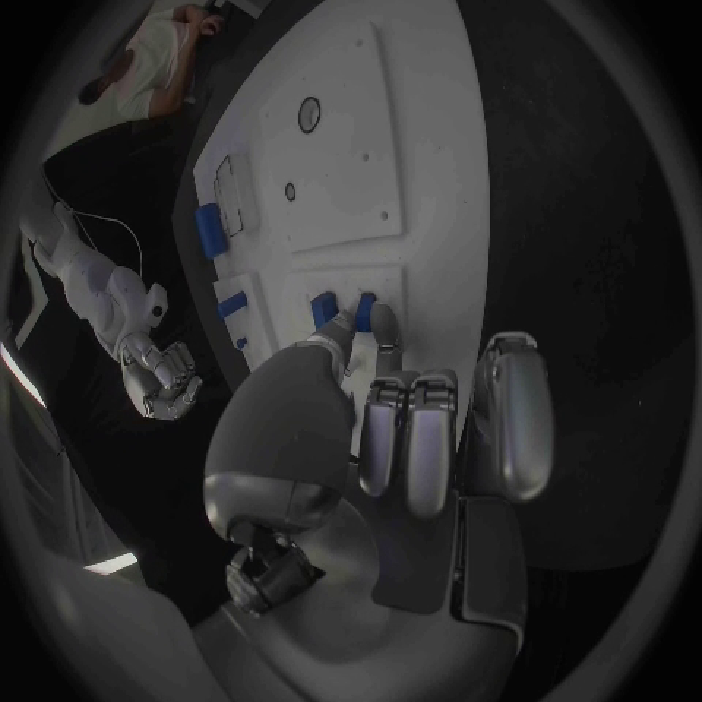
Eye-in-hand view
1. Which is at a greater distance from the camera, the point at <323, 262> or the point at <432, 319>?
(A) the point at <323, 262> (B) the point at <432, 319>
A
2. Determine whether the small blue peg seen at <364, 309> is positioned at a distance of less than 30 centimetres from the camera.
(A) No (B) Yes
B
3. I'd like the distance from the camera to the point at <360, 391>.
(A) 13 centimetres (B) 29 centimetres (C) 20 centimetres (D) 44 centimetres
C
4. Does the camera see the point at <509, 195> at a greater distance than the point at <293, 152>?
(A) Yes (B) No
B
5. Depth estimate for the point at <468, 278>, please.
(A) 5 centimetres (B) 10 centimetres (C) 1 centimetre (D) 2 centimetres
B
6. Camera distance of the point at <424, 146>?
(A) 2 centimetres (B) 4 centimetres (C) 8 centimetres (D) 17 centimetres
C
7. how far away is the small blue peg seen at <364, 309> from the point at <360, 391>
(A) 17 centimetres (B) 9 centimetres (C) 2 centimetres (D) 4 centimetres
B
